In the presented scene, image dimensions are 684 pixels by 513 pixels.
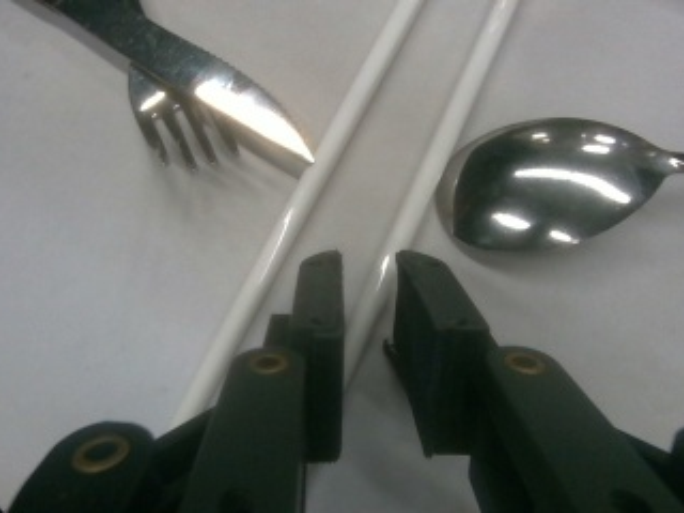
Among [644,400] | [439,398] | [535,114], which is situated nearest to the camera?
[439,398]

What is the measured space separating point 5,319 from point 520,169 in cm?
13.7

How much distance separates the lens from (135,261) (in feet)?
0.394

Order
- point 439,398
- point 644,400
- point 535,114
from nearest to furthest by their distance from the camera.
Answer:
1. point 439,398
2. point 644,400
3. point 535,114

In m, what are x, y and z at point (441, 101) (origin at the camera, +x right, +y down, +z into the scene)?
(0.029, -0.046, 0.138)

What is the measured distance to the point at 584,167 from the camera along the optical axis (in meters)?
0.117

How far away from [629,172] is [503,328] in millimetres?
48

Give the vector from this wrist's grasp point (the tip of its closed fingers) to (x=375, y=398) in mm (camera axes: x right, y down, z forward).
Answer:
(3, 26, -5)

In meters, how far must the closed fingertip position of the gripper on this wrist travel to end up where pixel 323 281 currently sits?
0.025

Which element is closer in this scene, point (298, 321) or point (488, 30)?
point (298, 321)

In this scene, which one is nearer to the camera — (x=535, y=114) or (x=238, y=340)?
(x=238, y=340)

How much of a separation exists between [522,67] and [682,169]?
0.175ft

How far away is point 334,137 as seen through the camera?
0.438ft

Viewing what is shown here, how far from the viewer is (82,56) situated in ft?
0.480

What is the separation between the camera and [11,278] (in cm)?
11.9

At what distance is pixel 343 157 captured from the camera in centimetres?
13.1

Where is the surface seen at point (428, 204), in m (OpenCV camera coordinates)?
(0.023, -0.014, 0.125)

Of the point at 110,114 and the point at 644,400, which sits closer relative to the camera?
the point at 644,400

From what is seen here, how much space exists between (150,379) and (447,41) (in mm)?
130

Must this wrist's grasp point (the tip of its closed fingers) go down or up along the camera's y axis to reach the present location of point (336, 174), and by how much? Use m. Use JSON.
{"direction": "up", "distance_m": 0.030}

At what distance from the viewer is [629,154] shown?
0.372 feet

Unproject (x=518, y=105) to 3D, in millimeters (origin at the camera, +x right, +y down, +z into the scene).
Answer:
(51, -44, 137)

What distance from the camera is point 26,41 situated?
0.149 metres

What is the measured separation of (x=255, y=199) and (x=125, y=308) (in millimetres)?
44

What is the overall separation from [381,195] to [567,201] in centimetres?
4.6

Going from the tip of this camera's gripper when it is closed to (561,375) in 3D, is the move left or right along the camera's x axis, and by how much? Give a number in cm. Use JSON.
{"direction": "right", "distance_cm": 2.5}

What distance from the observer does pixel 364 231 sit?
123 mm
